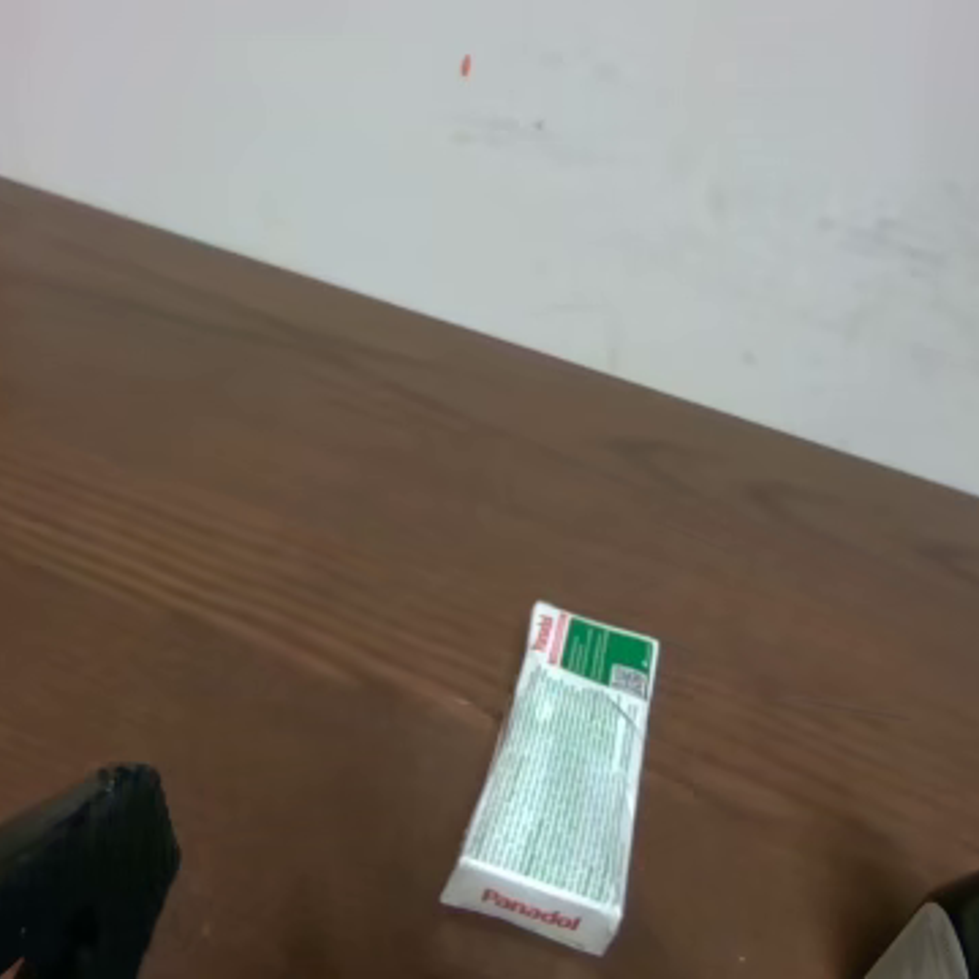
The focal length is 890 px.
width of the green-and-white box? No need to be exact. roughly 45 millimetres
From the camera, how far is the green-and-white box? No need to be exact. The green-and-white box sits about 250 millimetres away.
